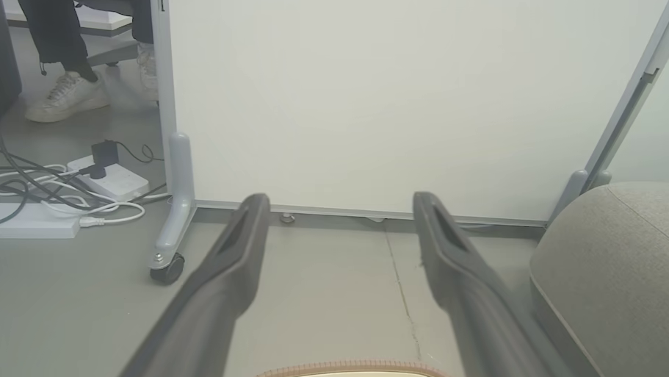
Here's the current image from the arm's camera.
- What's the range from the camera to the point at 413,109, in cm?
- The camera is 71.1 centimetres from the point at 413,109.
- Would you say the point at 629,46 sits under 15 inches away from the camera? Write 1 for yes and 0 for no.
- 0
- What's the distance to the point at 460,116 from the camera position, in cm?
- It's 73.0 centimetres away.
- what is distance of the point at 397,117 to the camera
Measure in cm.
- It's roughly 71.6 centimetres from the lens.
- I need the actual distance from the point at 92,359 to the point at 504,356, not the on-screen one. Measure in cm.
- 66.2 centimetres or so.
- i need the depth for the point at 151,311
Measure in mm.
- Maybe 631 millimetres.
